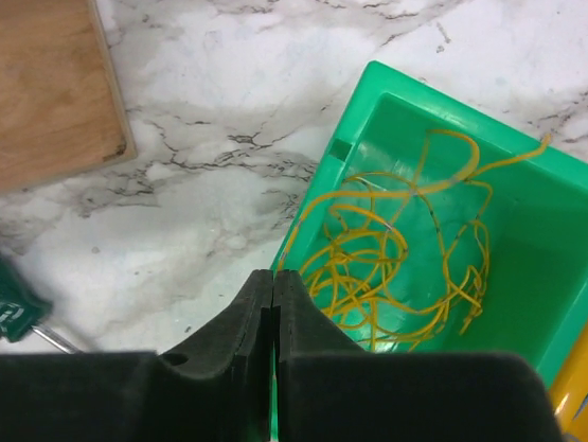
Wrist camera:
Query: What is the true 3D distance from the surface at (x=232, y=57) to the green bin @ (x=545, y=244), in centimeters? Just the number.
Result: 19
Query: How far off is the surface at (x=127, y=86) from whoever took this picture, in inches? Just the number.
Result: 9
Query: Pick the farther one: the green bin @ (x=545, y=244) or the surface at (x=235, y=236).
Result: surface at (x=235, y=236)
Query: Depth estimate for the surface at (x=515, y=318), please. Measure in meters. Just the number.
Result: 0.19
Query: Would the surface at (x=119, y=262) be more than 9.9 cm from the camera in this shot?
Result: Yep
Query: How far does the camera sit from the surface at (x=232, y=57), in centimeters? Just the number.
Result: 23
